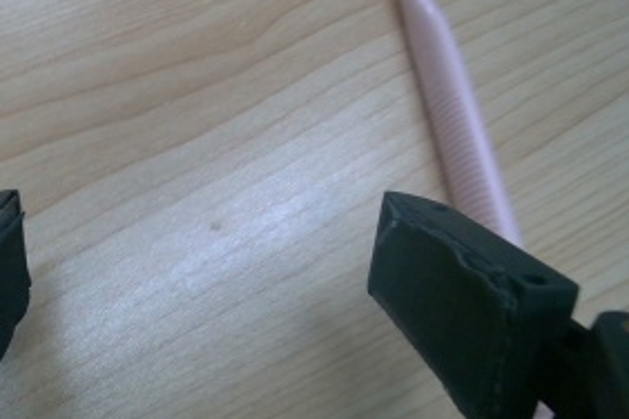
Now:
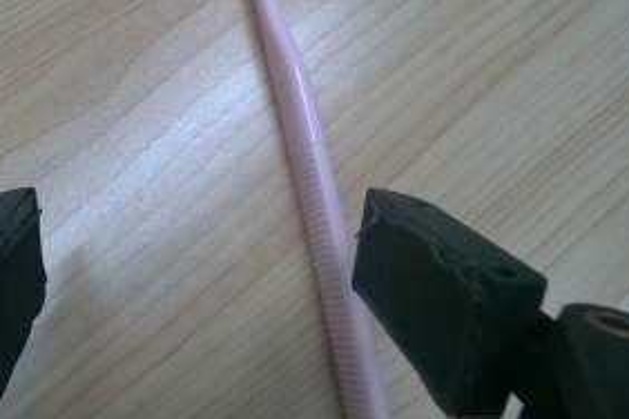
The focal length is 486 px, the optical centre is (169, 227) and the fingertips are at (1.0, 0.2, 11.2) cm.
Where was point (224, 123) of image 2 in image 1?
[363, 77]
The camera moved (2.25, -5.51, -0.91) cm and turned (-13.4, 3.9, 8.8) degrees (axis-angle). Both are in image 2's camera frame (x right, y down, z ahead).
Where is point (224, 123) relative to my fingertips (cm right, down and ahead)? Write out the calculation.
Match in image 1: (363, 77)
Lens distortion: small
Without the rotation = (363, 77) rotated by (13.4, -3.9, -8.8) degrees = (309, -83)
Disparity in y = -83 − 123 = -206 px
Pixels from centre = -83 − 227 = -310 px
Depth = (focal length × move down − pixels from centre × move ahead) / disparity = (486 × (-5.51) − (-310) × (-0.91)) / (-206) = (-2677.86 − 282.1) / (-206) = -2959.96 / (-206) = 14.4 cm
Right of the camera = (x − centre x) × depth / focal length = (224 − 169) × 14.4 / 486 = 1.6 cm
Down from the camera = (y − centre y) × depth / focal length = (123 − 227) × 14.4 / 486 = -3.1 cm
Offset = (right, down, depth) − fingertips = (1.6, -3.1, 14.4) − (1.0, 0.2, 11.2) = (0.6, -3.3, 3.2) cm
Would the fingertips close on that exact spot? no
